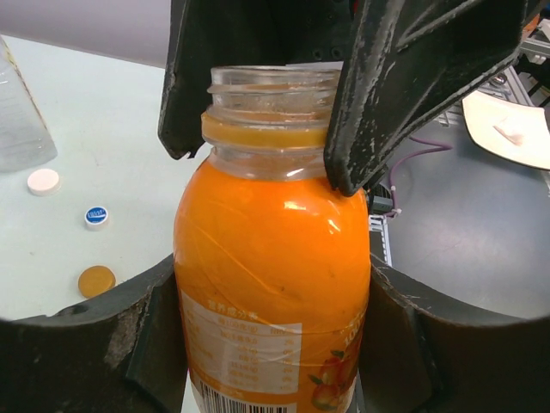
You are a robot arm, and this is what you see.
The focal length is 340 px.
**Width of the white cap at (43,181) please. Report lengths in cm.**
About 4.2 centimeters

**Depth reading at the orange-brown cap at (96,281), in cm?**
About 40.5 centimeters

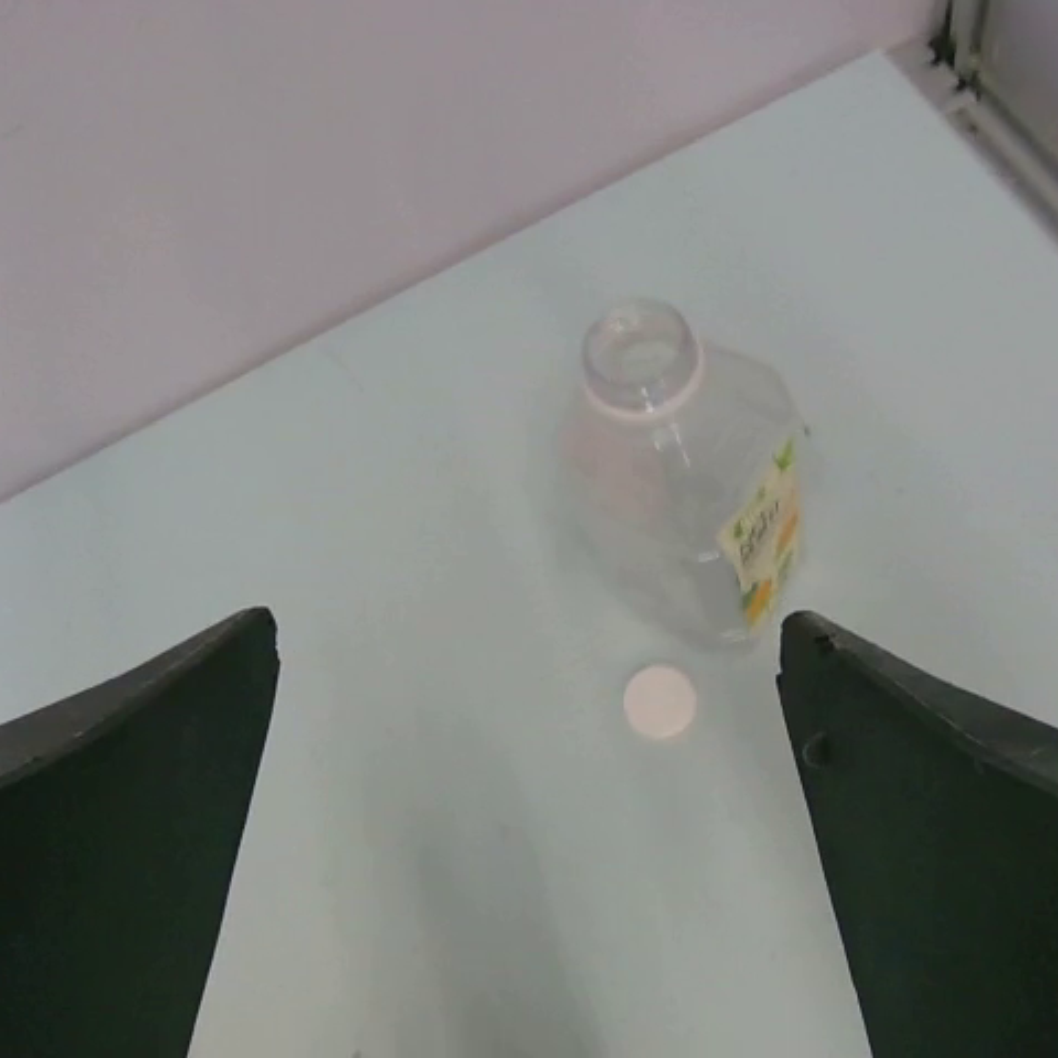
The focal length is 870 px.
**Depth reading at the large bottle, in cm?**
About 30.0 centimeters

